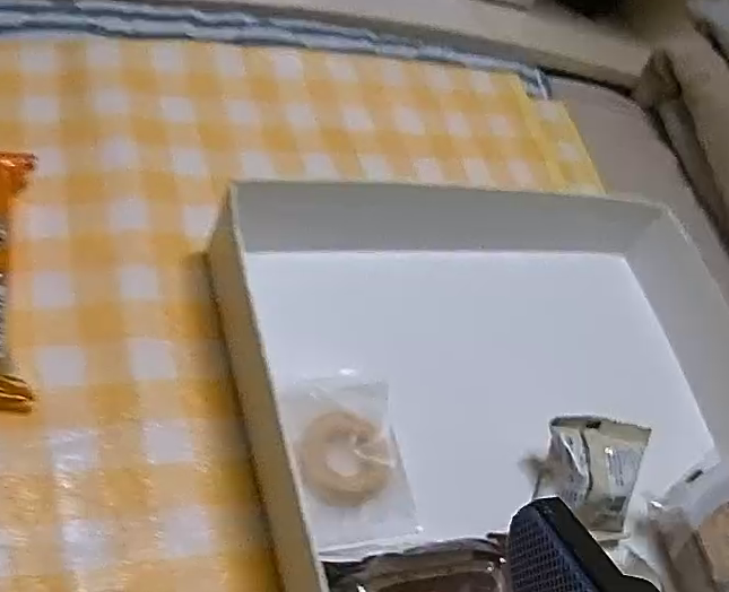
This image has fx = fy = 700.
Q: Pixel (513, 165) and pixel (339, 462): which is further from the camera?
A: pixel (513, 165)
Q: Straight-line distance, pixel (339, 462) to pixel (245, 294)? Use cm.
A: 8.0 cm
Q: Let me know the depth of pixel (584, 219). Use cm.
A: 42.3 cm
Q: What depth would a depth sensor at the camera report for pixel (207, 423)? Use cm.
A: 27.7 cm
